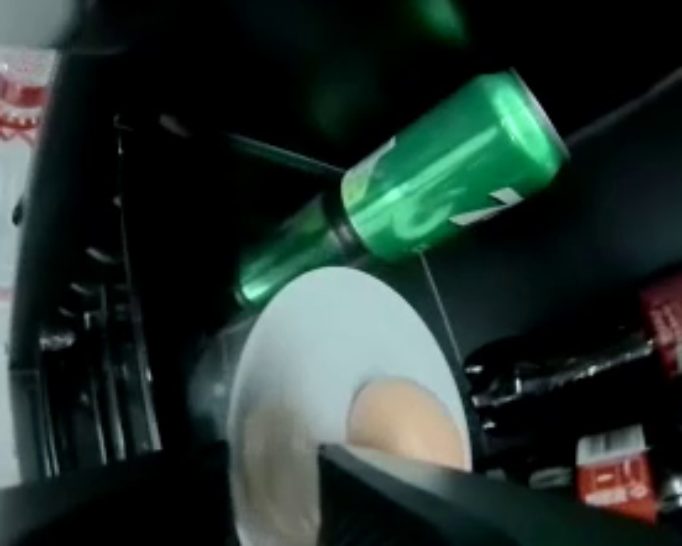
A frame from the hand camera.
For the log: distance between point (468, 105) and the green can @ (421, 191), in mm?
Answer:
48 millimeters
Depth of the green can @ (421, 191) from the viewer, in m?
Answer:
0.189 meters
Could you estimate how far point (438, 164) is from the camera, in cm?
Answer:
18.1 centimeters
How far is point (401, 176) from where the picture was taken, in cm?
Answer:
19.2 centimeters
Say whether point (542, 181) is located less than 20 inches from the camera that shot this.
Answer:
yes
